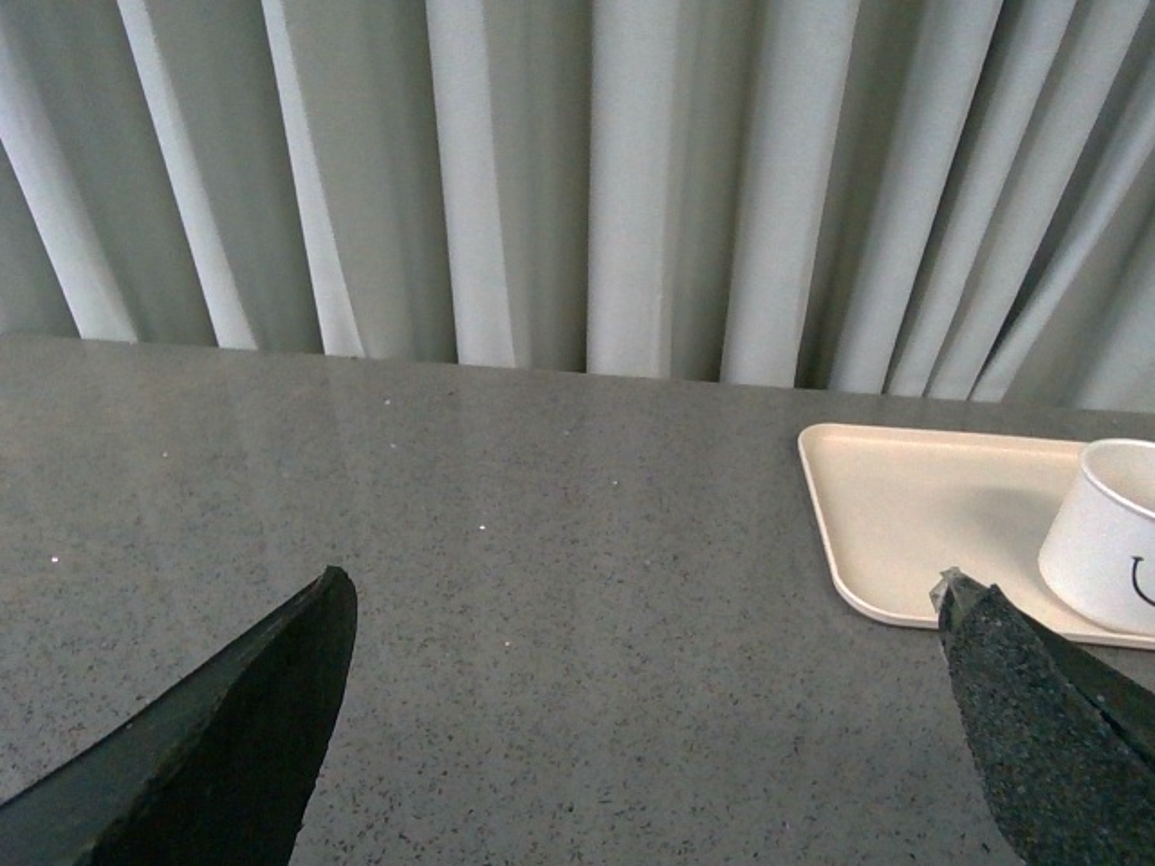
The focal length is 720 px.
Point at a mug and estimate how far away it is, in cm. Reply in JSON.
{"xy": [1096, 558], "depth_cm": 39.8}
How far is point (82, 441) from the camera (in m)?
0.583
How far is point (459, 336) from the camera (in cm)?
69.1
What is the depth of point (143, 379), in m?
0.676
